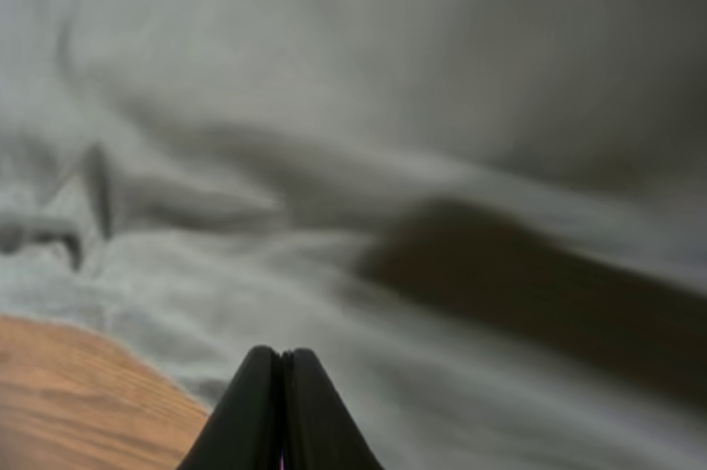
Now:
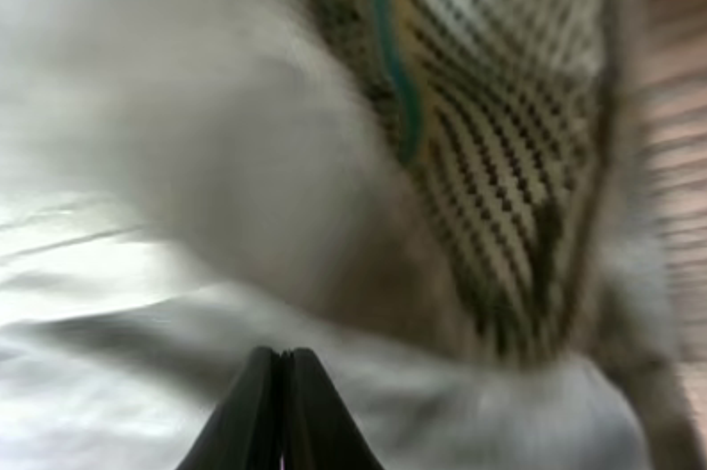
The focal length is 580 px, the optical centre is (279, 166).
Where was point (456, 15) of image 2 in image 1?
out of view
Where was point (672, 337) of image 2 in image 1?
out of view
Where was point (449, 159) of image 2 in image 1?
out of view
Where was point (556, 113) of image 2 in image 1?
out of view
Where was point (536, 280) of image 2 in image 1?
out of view
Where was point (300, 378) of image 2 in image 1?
on the gripper
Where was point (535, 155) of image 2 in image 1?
out of view
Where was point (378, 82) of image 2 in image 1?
out of view
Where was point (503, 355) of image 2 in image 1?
out of view
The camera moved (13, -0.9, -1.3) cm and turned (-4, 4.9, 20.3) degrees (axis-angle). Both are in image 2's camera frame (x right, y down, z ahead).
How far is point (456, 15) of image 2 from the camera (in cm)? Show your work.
Same point in image 1: out of view, so can't triangulate
Depth ≈ 7.5 cm
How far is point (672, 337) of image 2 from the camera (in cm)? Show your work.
Same point in image 1: out of view, so can't triangulate
Depth ≈ 9.3 cm
